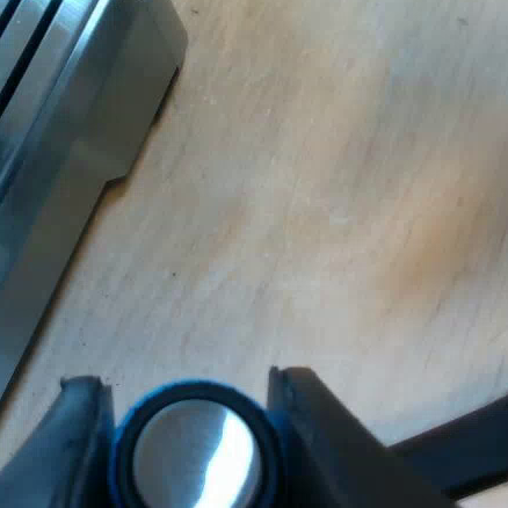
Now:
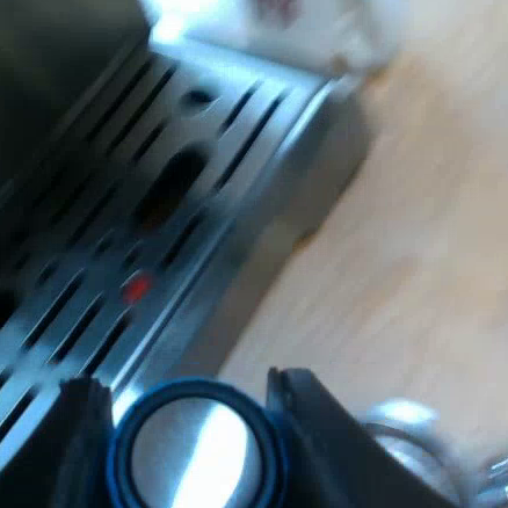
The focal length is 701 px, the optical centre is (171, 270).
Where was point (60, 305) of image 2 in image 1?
out of view
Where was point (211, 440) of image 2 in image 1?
moved
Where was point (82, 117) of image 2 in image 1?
out of view
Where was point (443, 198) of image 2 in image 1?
[274, 118]
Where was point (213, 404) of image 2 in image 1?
moved
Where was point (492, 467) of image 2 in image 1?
hidden
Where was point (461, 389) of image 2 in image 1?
[309, 353]
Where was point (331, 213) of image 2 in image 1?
[145, 150]
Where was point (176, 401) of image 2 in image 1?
moved
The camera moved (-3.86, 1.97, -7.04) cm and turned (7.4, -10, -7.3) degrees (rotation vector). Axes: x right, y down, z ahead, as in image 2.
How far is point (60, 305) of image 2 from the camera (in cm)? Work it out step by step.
Same point in image 1: out of view, so can't triangulate
Depth ≈ 30.8 cm
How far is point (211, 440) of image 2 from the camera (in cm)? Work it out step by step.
Same point in image 1: it moved, so can't triangulate
Depth ≈ 10.0 cm
